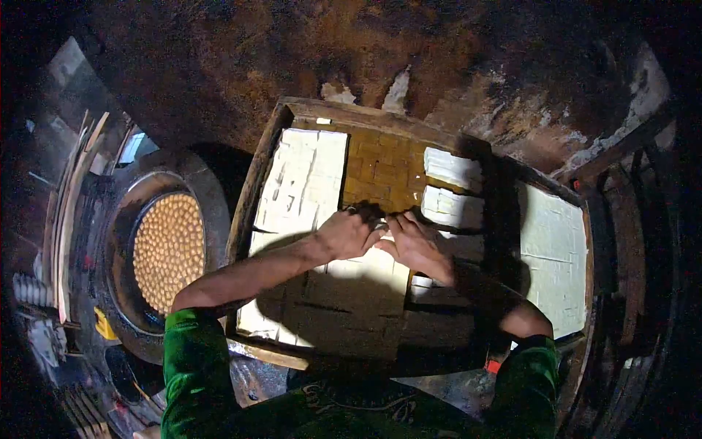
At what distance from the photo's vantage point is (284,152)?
49.7 centimetres

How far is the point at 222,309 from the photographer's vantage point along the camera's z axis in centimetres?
25.1

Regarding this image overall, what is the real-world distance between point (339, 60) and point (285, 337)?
856 millimetres

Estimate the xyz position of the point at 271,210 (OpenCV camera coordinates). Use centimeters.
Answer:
(-17.5, -2.6, 46.3)

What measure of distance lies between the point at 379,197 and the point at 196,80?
1.107 m

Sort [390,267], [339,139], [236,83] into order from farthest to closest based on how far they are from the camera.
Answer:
[236,83] → [339,139] → [390,267]

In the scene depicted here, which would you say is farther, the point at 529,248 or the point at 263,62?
the point at 263,62

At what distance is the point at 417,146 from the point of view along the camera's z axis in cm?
57.5

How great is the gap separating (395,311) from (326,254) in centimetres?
19.3

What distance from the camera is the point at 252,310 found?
0.405 m

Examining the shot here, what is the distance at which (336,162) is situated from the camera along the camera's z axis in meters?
0.499

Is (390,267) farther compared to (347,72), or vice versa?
(347,72)

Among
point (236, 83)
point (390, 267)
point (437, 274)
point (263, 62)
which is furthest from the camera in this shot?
point (236, 83)

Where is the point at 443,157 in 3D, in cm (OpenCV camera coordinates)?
(22.9, -16.5, 52.0)

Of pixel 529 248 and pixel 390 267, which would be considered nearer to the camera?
pixel 390 267

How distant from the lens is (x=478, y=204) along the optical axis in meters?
0.511

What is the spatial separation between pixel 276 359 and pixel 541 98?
1.266m

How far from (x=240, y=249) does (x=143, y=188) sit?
1.315 meters

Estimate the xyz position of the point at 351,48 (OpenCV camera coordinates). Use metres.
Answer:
(-0.002, -0.606, 0.611)

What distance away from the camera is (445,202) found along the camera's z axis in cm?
48.5

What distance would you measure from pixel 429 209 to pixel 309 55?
68.7 cm

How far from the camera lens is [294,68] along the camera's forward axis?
0.691 metres

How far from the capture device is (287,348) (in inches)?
15.26
